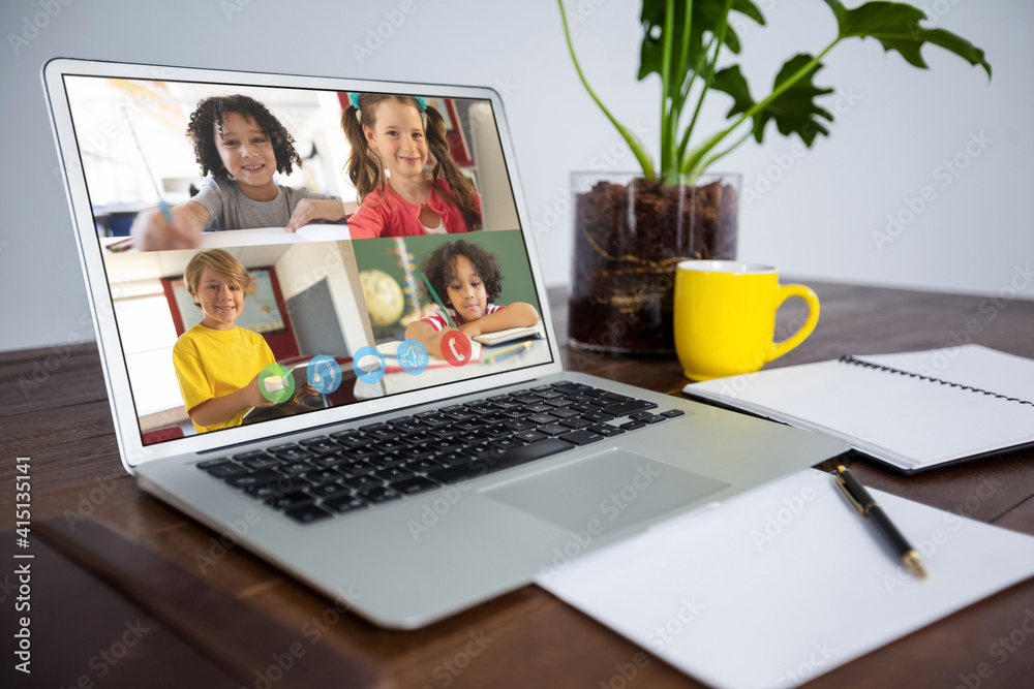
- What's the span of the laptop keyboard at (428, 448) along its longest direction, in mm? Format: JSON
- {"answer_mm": 250}
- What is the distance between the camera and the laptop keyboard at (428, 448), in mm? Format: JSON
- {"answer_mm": 482}
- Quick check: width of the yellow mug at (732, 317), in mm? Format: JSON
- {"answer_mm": 105}
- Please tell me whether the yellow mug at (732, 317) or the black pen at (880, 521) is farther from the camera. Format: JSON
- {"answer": "yellow mug"}
